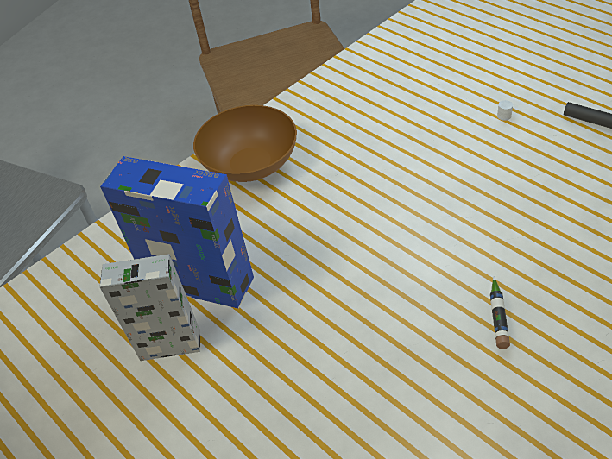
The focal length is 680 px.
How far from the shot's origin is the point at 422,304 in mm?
1000

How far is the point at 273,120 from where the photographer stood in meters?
1.26

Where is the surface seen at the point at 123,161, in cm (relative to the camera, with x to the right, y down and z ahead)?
(-25.0, -9.3, 94.2)

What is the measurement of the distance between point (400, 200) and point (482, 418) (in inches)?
15.90

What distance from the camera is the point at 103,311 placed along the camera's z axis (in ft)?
3.46

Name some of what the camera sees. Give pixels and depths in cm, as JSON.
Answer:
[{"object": "marker", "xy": [499, 317], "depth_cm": 95.0}, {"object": "box", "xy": [151, 306], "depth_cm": 89.7}]

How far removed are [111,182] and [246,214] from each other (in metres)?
0.29

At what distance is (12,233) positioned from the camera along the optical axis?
5.758 feet

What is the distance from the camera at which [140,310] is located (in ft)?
2.95

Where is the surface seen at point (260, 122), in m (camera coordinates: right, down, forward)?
(-0.085, -0.200, 1.273)

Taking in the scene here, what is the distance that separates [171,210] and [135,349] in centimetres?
21.5

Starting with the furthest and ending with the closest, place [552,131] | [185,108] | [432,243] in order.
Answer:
[185,108] > [552,131] > [432,243]

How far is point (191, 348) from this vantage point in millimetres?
979

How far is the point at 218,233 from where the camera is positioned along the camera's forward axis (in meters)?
0.92

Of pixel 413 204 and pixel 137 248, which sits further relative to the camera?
pixel 413 204

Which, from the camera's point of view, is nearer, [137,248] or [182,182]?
[182,182]

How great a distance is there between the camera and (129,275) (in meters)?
0.86

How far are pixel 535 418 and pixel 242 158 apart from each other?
0.68 m
